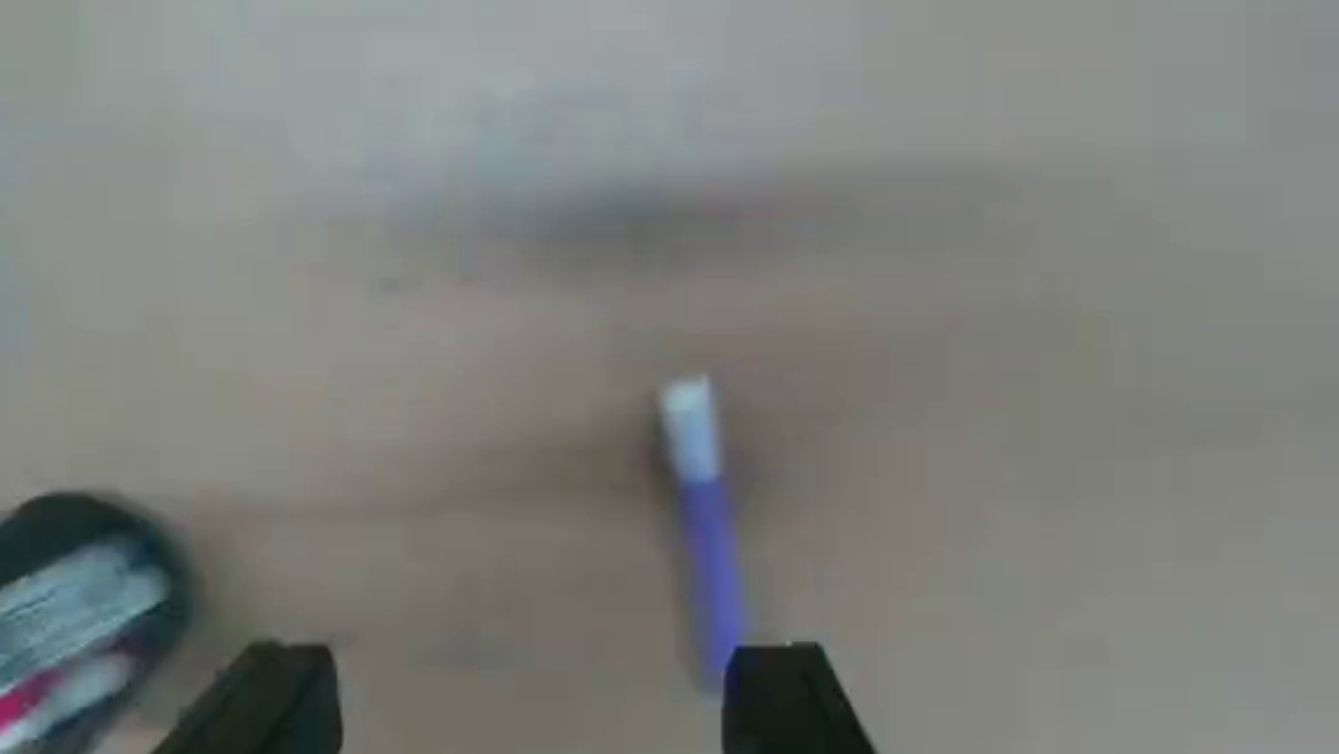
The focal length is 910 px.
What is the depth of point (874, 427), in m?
0.332
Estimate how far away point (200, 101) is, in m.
0.302
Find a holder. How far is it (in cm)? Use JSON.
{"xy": [3, 652], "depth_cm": 28.8}
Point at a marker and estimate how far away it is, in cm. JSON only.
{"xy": [698, 530], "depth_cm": 34.3}
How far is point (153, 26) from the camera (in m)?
0.296
